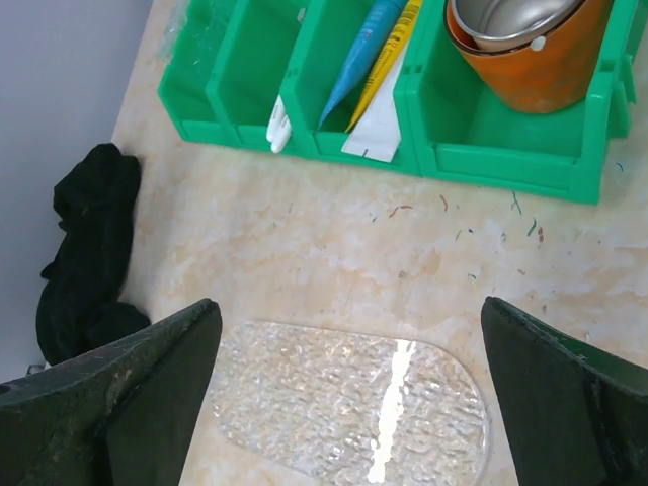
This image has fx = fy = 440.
Which image direction, left or right, takes a centred tool toward the orange steel-lined mug at (540,80)?
1) left 2) right
Answer: 2
If the gripper moved left, as seen from its wrist camera, would that carry it toward the orange steel-lined mug at (540,80)?
1) yes 2) no
Answer: 2
